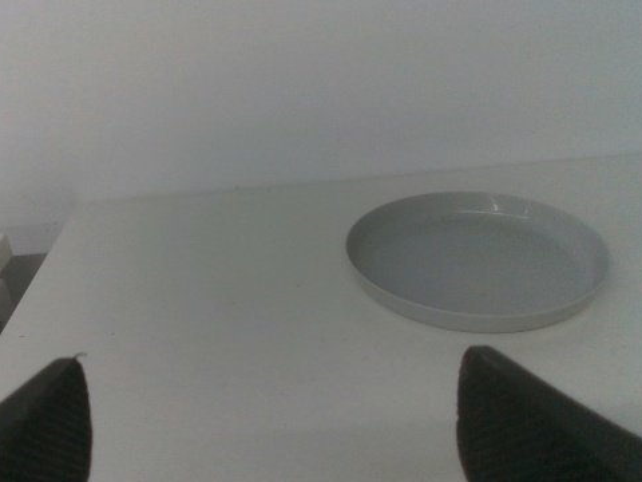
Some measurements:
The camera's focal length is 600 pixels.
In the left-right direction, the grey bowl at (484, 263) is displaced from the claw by 7 inches to the right.
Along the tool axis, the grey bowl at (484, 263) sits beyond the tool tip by 14 inches.
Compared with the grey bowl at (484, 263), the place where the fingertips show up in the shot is lower.
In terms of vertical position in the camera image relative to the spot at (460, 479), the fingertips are further up.
